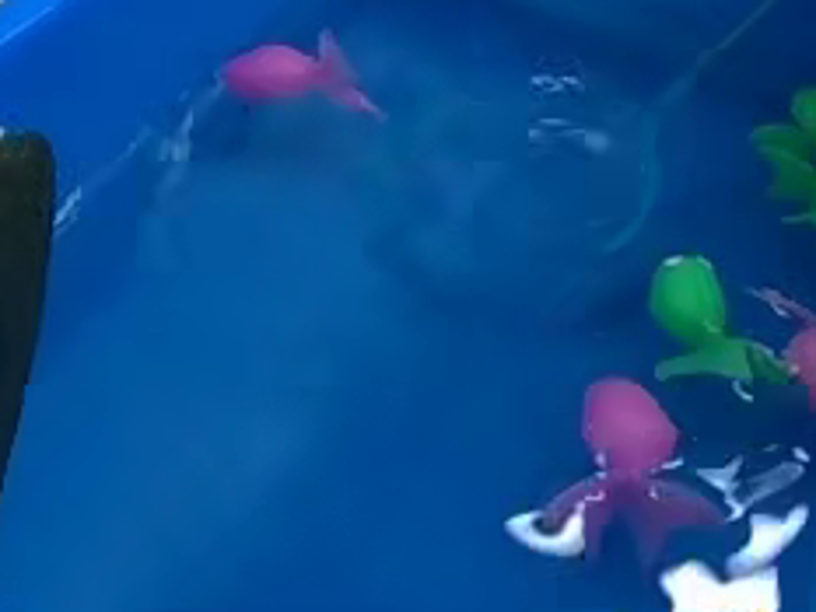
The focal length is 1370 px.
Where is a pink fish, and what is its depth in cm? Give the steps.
Pixel: (625, 428)
Edge pixels: (581, 430), (654, 557)
Apparent size = √((654 − 581)² + (557 − 430)²) = 146 px
Actual size ≈ 2.8 cm
Depth = focal length × actual size ÷ apparent size = 1370 × 2.8 ÷ 146 = 26.3 cm
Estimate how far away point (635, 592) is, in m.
0.241
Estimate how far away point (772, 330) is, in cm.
29.8
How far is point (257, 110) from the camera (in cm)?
34.5
